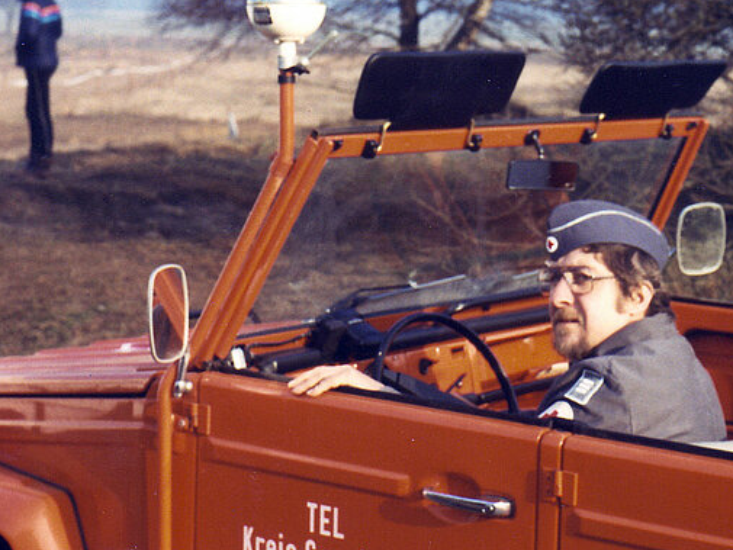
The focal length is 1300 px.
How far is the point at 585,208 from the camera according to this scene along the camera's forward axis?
116 inches

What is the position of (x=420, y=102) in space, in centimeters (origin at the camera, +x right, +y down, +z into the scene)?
(12, -37, 282)

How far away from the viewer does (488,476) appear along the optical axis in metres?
2.42

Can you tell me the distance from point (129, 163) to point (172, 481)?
41.7 feet

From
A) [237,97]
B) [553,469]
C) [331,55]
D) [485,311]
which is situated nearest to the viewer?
[553,469]

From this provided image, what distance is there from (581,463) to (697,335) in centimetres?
168

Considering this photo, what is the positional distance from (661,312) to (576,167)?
0.56 meters

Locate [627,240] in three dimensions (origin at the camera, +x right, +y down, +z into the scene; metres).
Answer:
(0.58, -0.08, 2.87)

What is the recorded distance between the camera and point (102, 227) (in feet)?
39.9

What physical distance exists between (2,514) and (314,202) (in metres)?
0.98

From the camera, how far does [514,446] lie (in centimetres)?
239

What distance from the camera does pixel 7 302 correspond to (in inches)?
377

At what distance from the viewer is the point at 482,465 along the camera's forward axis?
2.43m

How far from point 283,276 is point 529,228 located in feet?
2.72

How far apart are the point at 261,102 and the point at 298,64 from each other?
2010cm

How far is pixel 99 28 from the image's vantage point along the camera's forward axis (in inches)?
1874

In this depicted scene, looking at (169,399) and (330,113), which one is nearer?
(169,399)

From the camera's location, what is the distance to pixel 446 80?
281 cm

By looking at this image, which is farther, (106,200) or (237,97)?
(237,97)

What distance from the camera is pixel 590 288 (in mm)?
2857

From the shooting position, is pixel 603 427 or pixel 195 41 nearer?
pixel 603 427

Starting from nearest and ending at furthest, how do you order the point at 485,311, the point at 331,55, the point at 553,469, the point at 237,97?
the point at 553,469, the point at 485,311, the point at 331,55, the point at 237,97

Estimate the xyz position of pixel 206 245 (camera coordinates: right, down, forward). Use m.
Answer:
(-1.40, -0.26, 11.66)
